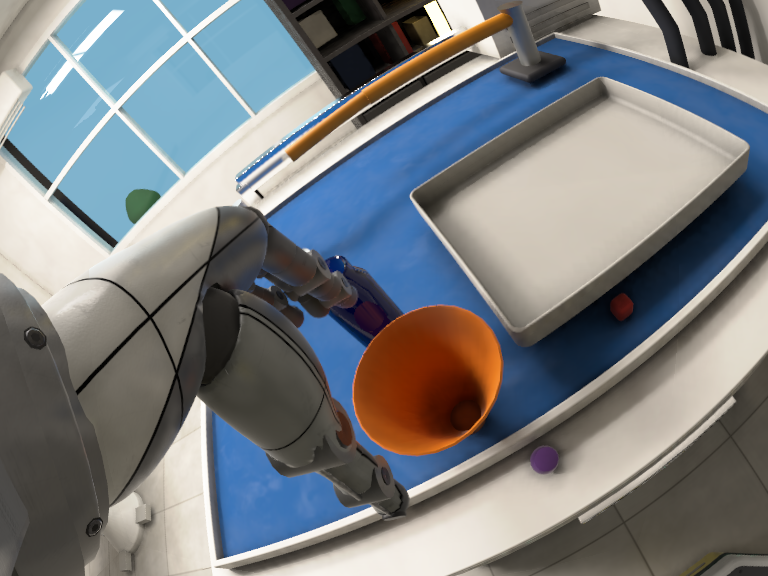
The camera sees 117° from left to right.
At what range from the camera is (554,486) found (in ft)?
0.743

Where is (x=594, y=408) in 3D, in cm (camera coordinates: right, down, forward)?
(16.0, 9.1, 24.4)

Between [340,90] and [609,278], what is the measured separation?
2.086 m

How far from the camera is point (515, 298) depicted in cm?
29.5

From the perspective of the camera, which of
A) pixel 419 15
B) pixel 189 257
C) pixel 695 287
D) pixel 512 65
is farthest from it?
pixel 419 15

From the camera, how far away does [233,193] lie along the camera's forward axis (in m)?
3.076

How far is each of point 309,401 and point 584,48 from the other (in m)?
0.731

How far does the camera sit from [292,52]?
273.7 cm

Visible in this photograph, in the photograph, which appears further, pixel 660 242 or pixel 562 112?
pixel 562 112

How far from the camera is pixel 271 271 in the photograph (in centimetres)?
15.5

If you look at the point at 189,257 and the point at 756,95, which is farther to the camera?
the point at 756,95

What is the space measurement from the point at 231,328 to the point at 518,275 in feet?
0.887

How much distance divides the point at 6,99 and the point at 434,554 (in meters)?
3.701

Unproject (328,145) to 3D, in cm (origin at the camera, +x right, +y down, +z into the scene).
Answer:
(-48.2, -123.7, 307.9)

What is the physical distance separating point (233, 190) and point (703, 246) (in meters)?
3.344

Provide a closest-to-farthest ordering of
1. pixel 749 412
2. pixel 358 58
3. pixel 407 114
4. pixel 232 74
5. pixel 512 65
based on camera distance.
pixel 512 65, pixel 407 114, pixel 749 412, pixel 358 58, pixel 232 74

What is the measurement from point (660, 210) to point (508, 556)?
103.2 centimetres

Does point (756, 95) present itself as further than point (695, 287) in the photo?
Yes

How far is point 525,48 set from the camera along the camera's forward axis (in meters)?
0.489

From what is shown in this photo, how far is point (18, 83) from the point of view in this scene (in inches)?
63.22

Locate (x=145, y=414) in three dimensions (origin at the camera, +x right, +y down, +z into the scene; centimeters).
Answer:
(-4.1, 2.2, 5.3)

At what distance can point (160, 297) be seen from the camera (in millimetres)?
64

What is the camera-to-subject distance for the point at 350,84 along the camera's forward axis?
2.285 m
